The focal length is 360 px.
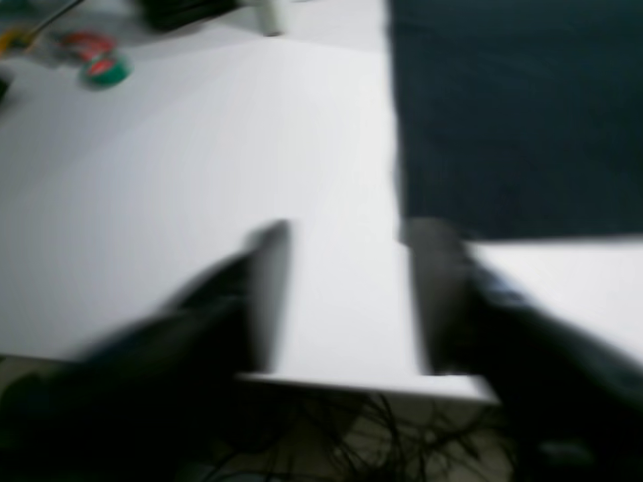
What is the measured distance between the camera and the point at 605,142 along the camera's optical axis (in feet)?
0.889

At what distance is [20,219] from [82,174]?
6.9cm

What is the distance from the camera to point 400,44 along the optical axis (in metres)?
0.416

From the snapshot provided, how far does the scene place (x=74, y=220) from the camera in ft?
1.187

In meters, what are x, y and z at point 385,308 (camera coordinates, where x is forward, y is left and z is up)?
(0.233, -0.042, -0.044)

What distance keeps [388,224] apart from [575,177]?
146mm

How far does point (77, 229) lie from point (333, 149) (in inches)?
9.65

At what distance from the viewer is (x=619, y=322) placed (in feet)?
0.638

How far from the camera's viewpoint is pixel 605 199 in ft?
0.796

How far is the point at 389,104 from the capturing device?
1.169 ft

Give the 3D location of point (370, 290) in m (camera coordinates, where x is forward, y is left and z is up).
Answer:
(0.243, -0.033, -0.034)

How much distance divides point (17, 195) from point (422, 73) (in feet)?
1.451

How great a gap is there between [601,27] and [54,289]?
1.895 ft

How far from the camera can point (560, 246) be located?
0.231 metres

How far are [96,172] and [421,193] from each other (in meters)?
0.337

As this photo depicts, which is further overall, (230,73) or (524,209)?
(230,73)

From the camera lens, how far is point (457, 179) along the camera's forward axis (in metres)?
0.283

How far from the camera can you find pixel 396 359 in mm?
212

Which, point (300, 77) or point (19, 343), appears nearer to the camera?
point (19, 343)

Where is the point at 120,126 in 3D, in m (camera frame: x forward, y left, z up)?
(0.447, 0.232, 0.132)

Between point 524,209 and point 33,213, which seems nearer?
point 524,209
